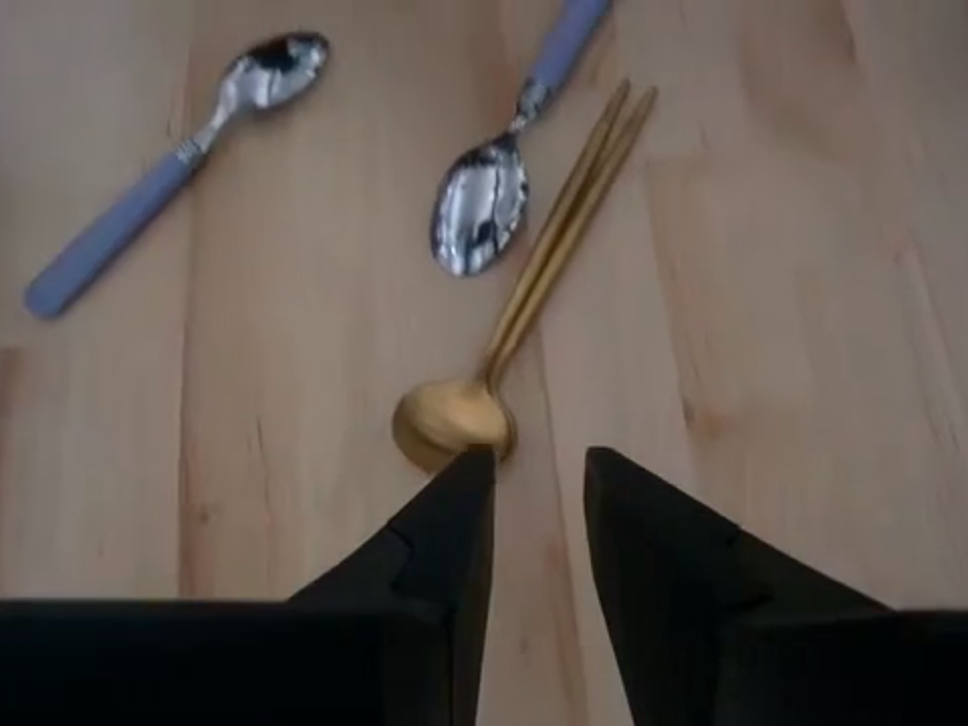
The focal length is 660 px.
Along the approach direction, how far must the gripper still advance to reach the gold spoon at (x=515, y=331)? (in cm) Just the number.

13.2

